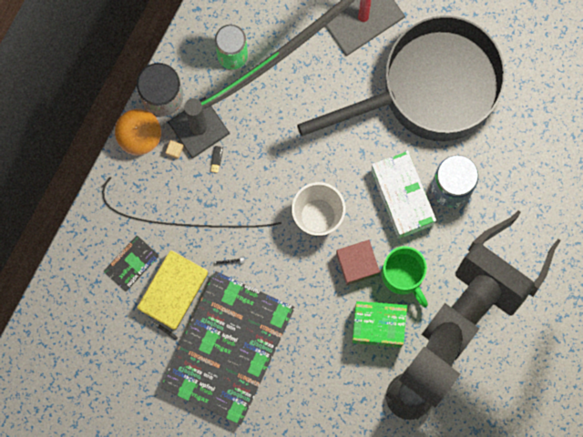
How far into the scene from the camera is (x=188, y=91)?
388.0 centimetres

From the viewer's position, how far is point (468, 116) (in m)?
3.87

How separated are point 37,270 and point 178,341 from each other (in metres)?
0.27

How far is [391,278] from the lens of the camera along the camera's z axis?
150.96 inches

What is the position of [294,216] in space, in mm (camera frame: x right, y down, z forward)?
(5, -4, 3753)

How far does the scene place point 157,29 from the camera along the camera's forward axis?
4682mm

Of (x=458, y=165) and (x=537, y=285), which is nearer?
(x=537, y=285)

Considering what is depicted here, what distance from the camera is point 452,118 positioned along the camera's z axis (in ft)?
12.69

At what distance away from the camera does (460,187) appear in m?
3.71

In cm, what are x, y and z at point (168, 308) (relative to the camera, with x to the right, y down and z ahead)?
(-20.9, 15.2, 380.1)

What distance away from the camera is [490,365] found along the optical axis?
3819 millimetres

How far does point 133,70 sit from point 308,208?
37.09 inches

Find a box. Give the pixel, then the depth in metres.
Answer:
(379,324), 3.751 metres

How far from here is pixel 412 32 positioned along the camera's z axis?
3.81m

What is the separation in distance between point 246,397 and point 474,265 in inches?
21.23

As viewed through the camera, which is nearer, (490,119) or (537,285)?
(537,285)

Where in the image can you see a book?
[228, 347]

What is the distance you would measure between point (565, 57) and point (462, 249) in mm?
381
